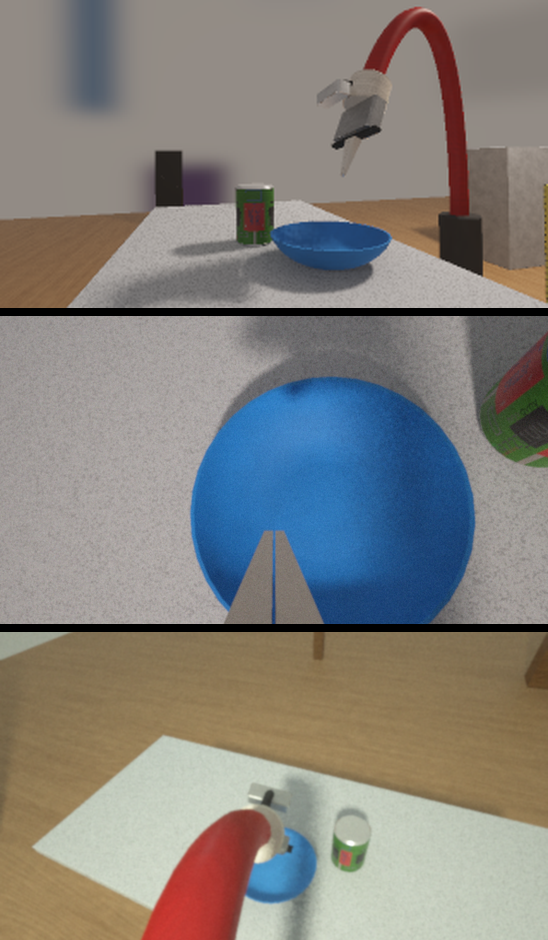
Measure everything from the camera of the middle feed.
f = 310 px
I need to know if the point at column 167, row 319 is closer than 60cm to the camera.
Yes

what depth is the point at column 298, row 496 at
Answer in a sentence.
Measured from the camera, the point at column 298, row 496 is 25.1cm away.

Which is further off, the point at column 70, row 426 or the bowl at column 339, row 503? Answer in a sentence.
In this photo, of the point at column 70, row 426 and the bowl at column 339, row 503, the more distant one is the point at column 70, row 426.

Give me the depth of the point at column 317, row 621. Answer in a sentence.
Seen from the camera, the point at column 317, row 621 lies at a depth of 6.9cm.

